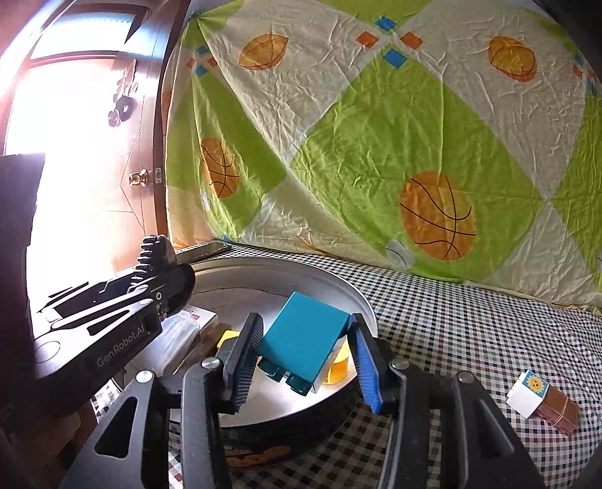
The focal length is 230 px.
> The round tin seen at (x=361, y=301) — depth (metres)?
0.234
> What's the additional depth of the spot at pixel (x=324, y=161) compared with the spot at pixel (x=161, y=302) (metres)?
0.288
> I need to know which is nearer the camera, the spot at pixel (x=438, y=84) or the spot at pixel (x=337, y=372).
spot at pixel (x=337, y=372)
